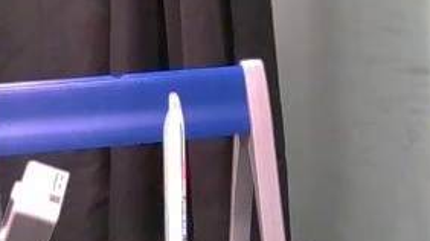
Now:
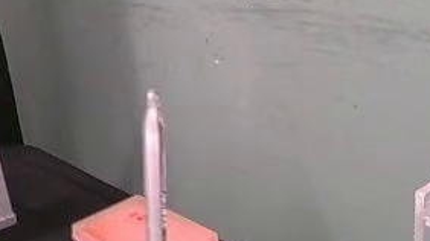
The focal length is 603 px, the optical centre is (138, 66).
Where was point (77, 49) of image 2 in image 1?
[359, 142]
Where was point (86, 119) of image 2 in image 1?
[360, 222]
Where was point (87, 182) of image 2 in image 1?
out of view
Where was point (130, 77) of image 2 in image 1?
[427, 184]
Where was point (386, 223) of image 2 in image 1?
out of view
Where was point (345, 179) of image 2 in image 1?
out of view
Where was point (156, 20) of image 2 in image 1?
out of view
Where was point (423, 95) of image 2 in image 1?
out of view
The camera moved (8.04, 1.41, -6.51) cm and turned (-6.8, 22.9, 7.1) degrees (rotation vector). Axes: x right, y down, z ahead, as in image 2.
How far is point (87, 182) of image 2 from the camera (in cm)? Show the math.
Same point in image 1: out of view, so can't triangulate
Estimated depth ≈ 77.7 cm
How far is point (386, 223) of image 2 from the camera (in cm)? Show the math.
Same point in image 1: out of view, so can't triangulate
Estimated depth ≈ 77.0 cm
